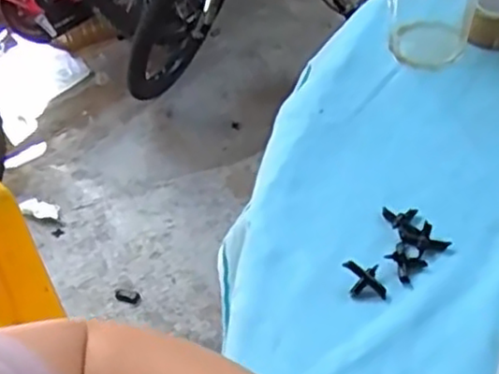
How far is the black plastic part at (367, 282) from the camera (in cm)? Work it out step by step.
Edge pixels: (342, 264), (386, 299)
Real span ~ 3.0 cm
Span in the image = sqrt((386 - 342)**2 + (299 - 264)**2) = 56 px
Focal length ~ 710 px
Depth = focal length * real span / span in the image = 710 * 3.0 / 56 = 38.0 cm
